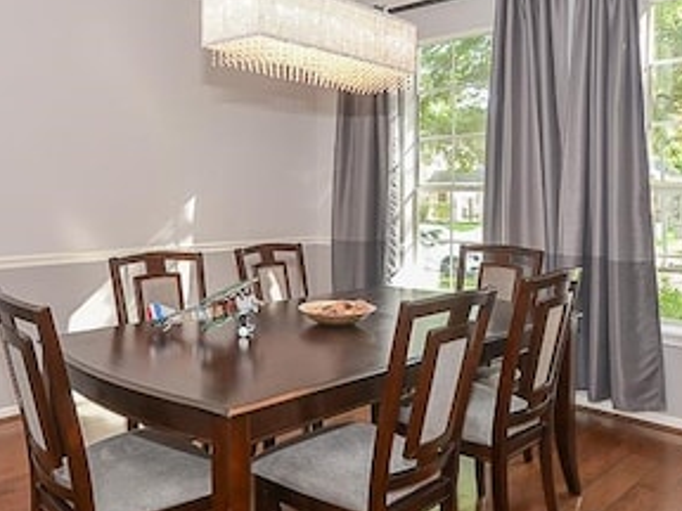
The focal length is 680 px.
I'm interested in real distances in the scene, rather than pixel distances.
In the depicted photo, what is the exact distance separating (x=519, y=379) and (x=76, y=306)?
8.52ft

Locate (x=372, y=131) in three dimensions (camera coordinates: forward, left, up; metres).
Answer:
(4.88, -0.22, 0.91)

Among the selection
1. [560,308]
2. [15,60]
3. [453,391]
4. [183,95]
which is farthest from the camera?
[183,95]

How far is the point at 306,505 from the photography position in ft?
6.74

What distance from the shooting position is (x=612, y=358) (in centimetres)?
375

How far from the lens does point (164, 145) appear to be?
14.1 feet

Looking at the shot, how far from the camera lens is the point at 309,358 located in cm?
216

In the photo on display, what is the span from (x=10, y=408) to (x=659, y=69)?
400cm

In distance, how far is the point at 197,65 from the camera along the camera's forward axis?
443 centimetres

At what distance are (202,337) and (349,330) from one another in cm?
55

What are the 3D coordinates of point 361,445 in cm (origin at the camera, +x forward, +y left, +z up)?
(223, -6, -60)

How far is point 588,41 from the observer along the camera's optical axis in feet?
12.1

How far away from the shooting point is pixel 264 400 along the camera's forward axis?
1.74 meters

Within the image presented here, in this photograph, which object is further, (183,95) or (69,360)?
(183,95)

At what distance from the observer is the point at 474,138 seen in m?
4.57

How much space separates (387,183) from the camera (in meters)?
4.90

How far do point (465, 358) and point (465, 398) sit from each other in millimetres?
146

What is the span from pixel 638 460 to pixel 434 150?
234 cm

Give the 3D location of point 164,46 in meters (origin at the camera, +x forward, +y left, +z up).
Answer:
(4.23, 1.15, 1.36)

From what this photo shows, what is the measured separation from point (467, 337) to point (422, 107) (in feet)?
10.3

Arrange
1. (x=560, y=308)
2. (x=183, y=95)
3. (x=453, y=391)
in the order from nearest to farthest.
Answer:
1. (x=453, y=391)
2. (x=560, y=308)
3. (x=183, y=95)

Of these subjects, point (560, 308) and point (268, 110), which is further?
point (268, 110)
